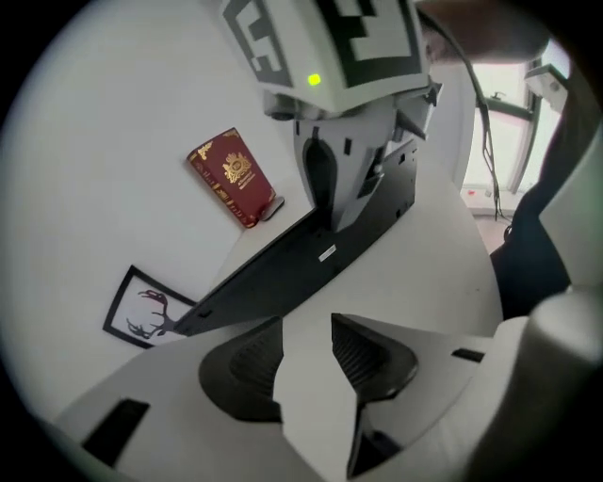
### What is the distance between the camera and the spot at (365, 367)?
About 6.6 cm.

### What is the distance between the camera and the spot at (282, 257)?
About 15.6 cm.

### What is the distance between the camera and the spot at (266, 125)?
About 54.1 cm.

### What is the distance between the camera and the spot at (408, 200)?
About 23.7 cm.

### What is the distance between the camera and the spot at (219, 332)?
About 7.0 cm.

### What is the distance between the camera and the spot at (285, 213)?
About 42.1 cm.

